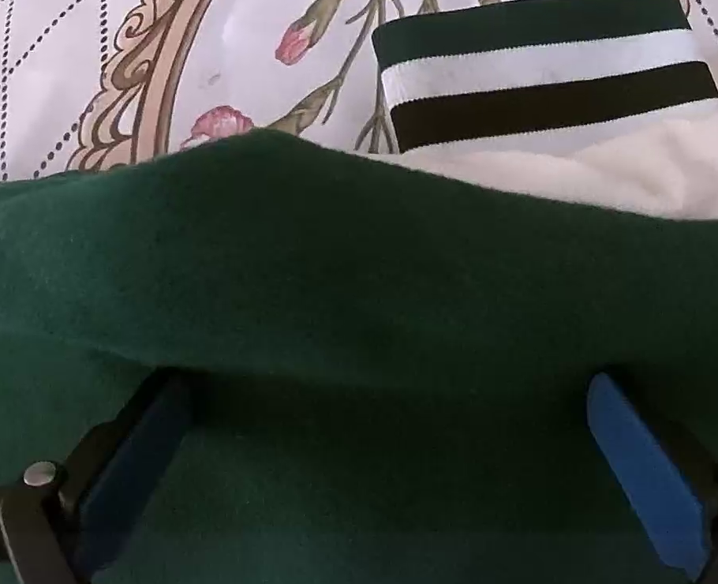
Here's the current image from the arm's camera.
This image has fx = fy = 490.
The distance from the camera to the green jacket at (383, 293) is 0.095 metres.
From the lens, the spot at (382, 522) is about 0.108 metres away.
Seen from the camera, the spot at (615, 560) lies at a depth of 0.103 metres.
